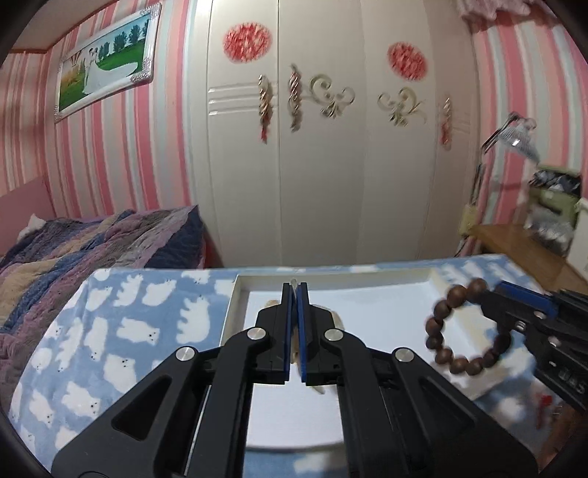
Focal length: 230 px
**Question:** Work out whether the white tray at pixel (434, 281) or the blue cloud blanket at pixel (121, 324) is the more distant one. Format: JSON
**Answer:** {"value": "white tray"}

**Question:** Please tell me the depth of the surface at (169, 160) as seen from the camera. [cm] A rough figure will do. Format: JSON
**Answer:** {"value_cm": 148}

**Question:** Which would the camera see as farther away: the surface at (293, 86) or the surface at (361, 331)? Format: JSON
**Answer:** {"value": "surface at (293, 86)"}

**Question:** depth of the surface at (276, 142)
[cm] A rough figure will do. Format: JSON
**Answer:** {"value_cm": 92}

